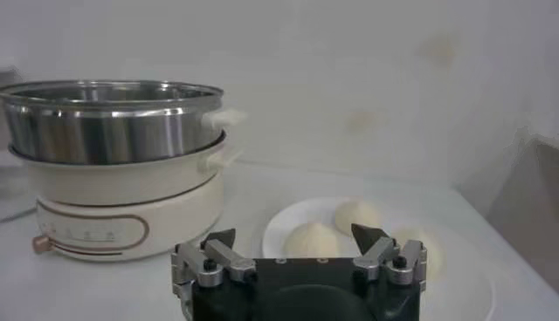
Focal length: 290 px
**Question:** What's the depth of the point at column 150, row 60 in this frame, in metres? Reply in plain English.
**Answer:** Looking through the camera, the point at column 150, row 60 is about 0.764 m away.

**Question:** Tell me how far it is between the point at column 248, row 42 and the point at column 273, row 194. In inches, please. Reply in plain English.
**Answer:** The real-world distance between the point at column 248, row 42 and the point at column 273, row 194 is approximately 14.9 in.

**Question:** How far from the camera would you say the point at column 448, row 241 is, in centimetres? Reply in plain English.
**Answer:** The point at column 448, row 241 sits 47.2 cm from the camera.

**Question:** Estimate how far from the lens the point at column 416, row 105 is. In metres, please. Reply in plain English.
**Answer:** Along the camera's viewing axis, the point at column 416, row 105 is 0.681 m out.

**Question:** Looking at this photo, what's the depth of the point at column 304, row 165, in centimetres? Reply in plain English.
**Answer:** From the viewpoint of this photo, the point at column 304, row 165 is 77.2 cm away.

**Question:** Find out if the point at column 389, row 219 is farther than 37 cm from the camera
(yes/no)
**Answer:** yes

